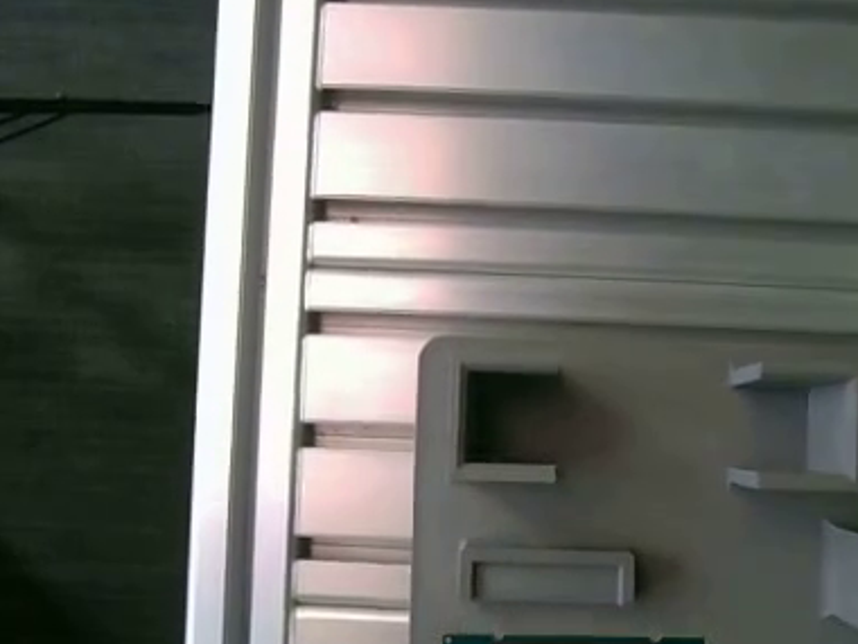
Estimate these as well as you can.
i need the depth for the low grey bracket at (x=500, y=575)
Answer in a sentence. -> The low grey bracket at (x=500, y=575) is at a depth of 29.9 cm.
